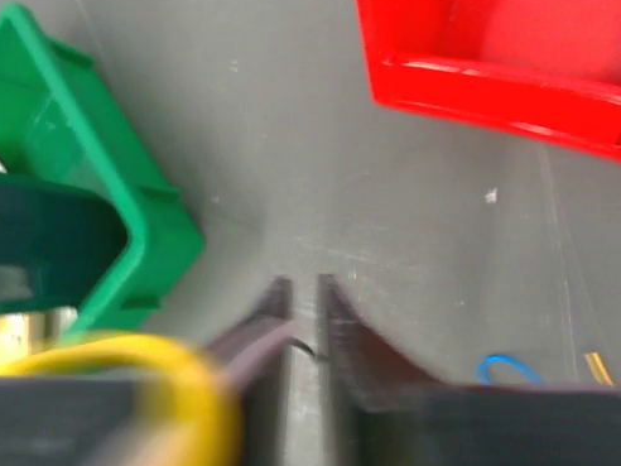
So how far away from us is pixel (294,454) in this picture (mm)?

270 millimeters or so.

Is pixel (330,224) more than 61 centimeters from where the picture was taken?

no

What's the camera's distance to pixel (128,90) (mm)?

Roughly 366 millimeters from the viewpoint.

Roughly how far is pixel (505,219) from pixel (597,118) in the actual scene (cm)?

Just about 6.4 centimeters.

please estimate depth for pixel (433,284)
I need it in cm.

It's about 23.7 centimeters away.

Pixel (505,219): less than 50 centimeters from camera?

yes

